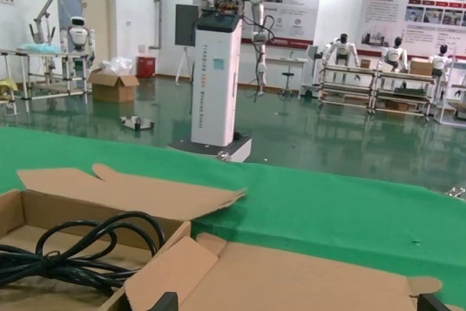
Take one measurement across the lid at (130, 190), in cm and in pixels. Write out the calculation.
Actual span ≈ 31.1 cm
Edges: (19, 170), (224, 207)
Apparent span = √((224 − 19)² + (207 − 170)²) = 208 px
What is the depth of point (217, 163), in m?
0.77
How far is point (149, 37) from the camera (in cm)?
695.7
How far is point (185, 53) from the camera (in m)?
6.66
